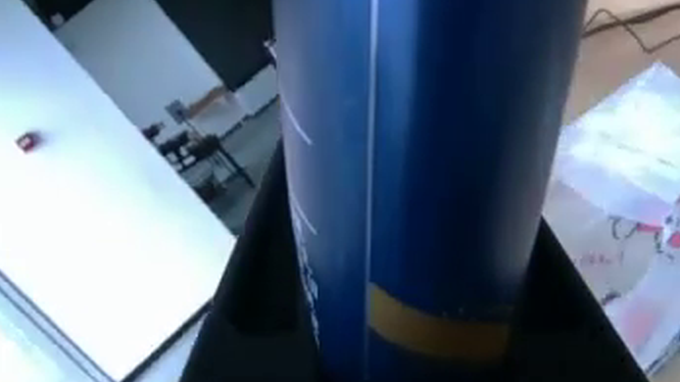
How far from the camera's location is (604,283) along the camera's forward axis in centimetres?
42.0

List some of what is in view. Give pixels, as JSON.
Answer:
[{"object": "tube", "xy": [428, 67]}]

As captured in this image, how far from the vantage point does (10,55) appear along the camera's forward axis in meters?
3.439

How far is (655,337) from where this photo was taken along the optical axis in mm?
356

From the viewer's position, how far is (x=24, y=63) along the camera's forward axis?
11.381ft
